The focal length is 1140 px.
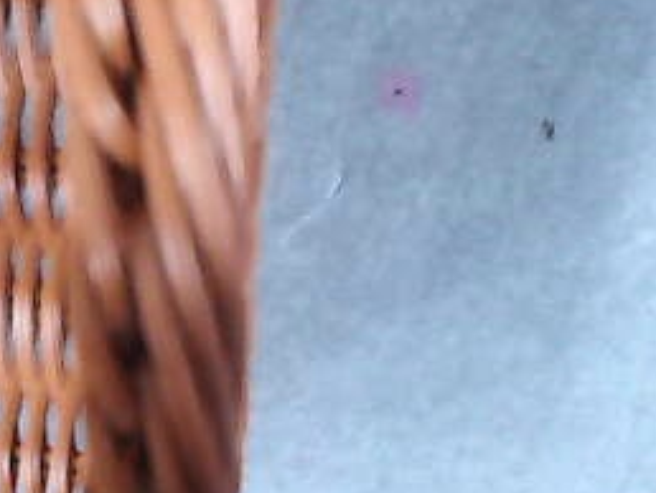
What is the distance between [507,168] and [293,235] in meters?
0.055

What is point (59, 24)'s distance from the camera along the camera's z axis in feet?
0.294

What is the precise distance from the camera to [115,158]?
0.089 metres

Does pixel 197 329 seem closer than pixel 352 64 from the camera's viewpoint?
Yes

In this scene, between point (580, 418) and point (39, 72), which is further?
point (580, 418)

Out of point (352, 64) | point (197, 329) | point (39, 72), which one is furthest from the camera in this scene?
point (352, 64)

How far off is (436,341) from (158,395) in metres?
0.217

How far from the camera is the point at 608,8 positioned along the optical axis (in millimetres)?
290

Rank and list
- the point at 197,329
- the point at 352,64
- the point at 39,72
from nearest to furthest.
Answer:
1. the point at 197,329
2. the point at 39,72
3. the point at 352,64

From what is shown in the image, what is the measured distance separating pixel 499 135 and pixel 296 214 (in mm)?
53

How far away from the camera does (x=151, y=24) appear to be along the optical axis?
8.7 cm

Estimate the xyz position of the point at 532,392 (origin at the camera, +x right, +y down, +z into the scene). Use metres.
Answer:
(0.052, 0.038, 0.306)

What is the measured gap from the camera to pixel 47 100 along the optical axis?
0.160 m

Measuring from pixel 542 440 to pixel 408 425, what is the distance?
0.035 meters

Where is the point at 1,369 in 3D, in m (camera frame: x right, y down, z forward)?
(-0.049, 0.018, 0.166)

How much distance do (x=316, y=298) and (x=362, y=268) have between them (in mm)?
14

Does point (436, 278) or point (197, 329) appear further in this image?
point (436, 278)

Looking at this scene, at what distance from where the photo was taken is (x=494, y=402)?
30.6 centimetres

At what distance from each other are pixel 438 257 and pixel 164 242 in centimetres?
21.4

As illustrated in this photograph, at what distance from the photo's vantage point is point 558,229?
0.979 feet

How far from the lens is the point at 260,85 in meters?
0.089

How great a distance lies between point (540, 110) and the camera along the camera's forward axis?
29.3 centimetres

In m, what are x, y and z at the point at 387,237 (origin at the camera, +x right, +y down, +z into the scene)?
(0.015, -0.002, 0.298)
